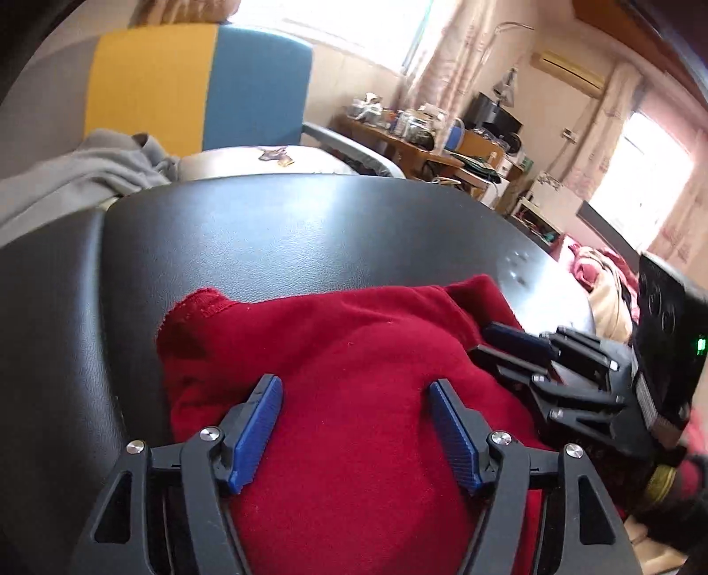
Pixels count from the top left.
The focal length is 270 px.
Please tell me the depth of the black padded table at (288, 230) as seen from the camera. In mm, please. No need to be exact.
275 mm from the camera.
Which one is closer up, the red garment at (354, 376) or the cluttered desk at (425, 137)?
The red garment.
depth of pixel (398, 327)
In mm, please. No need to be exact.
143 mm, roughly.
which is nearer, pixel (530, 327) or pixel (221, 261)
It's pixel (221, 261).
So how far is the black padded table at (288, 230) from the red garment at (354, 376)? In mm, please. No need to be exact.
They're about 203 mm apart.
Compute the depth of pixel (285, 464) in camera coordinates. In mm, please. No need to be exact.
It's roughly 87 mm from the lens.
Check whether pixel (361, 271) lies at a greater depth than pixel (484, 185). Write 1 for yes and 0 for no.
0
